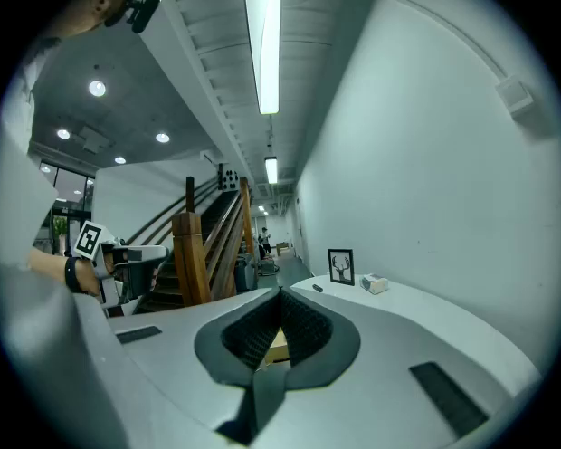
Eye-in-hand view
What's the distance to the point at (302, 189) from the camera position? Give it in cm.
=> ~277.8 cm
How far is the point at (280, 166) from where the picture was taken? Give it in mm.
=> ~3039 mm
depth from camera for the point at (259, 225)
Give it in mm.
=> ~4592 mm
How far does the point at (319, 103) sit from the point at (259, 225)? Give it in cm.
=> ~385.3 cm
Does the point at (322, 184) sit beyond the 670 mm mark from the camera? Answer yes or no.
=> yes
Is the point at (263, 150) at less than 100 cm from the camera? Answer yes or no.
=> no
